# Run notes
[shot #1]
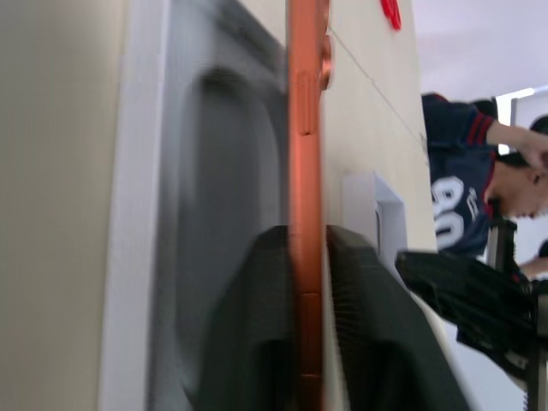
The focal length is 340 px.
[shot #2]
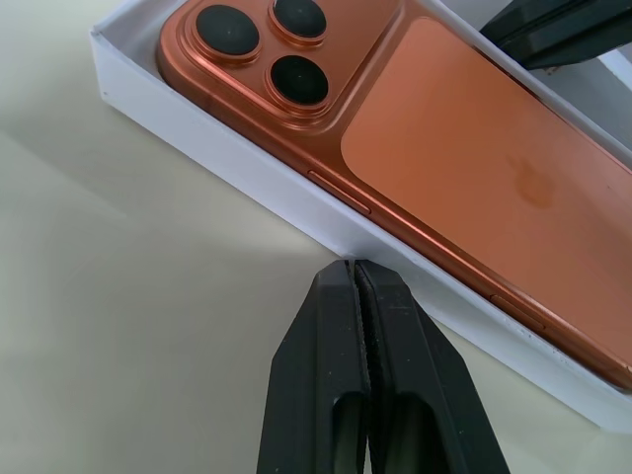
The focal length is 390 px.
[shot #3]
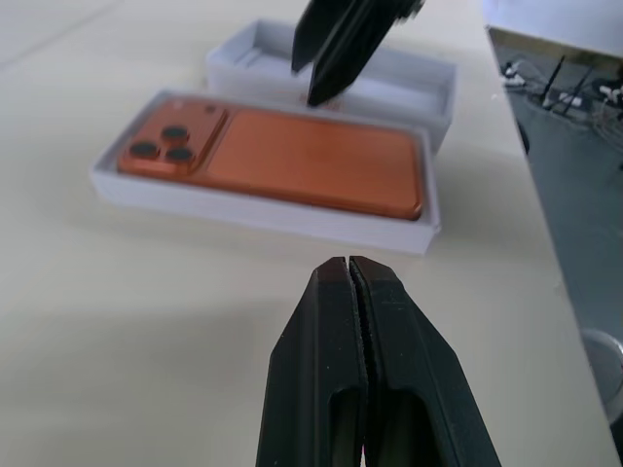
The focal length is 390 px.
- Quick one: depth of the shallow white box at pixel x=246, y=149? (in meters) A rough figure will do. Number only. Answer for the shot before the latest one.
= 0.08
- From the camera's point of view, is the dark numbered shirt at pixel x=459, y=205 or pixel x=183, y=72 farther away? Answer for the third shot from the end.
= dark numbered shirt at pixel x=459, y=205
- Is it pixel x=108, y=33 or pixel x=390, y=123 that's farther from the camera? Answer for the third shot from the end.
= pixel x=390, y=123
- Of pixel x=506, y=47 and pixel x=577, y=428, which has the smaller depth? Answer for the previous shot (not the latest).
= pixel x=577, y=428
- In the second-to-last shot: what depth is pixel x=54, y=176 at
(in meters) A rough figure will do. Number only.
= 0.09
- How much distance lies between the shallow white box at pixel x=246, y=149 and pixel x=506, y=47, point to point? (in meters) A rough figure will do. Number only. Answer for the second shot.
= 0.11
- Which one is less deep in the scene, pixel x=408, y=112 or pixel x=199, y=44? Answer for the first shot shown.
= pixel x=199, y=44
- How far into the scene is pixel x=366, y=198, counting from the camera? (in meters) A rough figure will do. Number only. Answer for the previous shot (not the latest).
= 0.09
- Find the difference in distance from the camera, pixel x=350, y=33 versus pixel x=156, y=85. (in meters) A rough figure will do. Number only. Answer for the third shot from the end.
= 0.20
